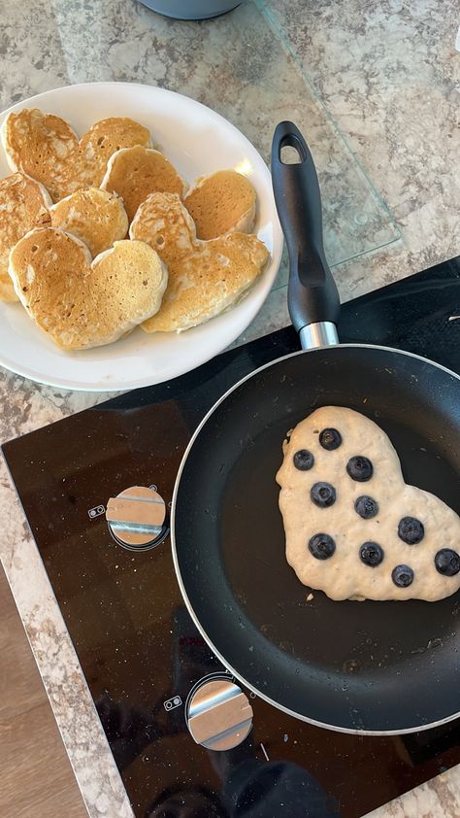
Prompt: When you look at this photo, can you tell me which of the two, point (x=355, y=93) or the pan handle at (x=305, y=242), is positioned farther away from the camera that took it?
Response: Point (x=355, y=93)

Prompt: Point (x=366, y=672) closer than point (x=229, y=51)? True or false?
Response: True

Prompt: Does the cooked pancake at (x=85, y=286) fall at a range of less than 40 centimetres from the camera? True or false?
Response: False

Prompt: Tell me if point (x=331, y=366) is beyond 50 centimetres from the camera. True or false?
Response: True

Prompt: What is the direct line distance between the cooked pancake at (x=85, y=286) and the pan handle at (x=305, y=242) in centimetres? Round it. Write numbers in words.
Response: Sixteen centimetres

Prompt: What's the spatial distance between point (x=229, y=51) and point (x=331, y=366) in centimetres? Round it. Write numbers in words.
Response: Twenty-eight centimetres

